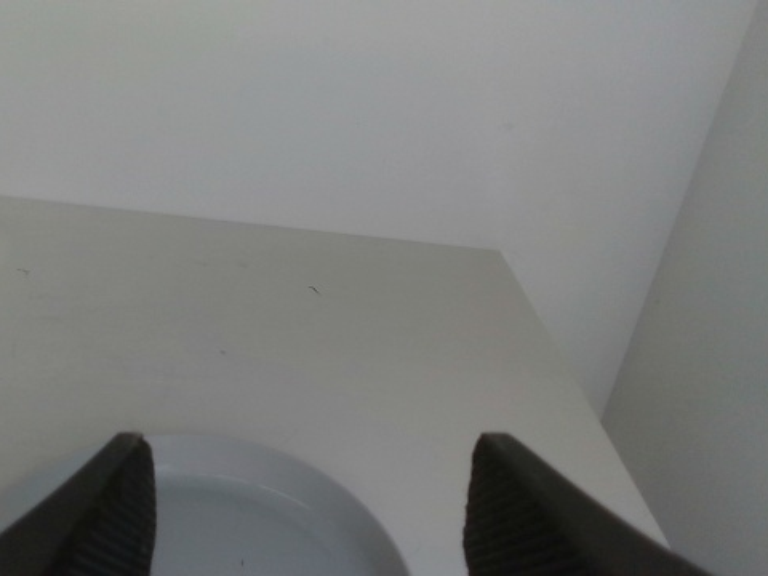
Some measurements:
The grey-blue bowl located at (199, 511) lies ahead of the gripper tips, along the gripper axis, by 17.3 cm.
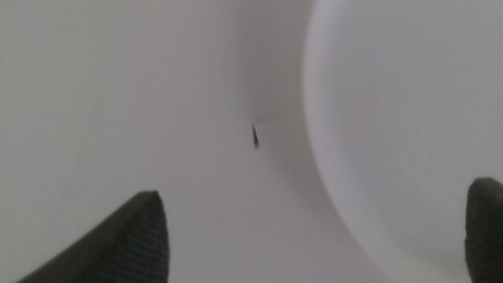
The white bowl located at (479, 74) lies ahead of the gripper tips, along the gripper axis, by 12.0 cm.
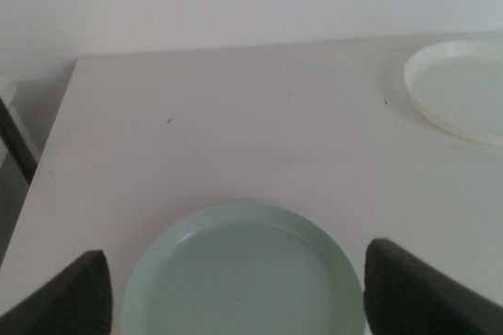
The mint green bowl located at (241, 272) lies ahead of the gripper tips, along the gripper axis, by 20.5 cm.
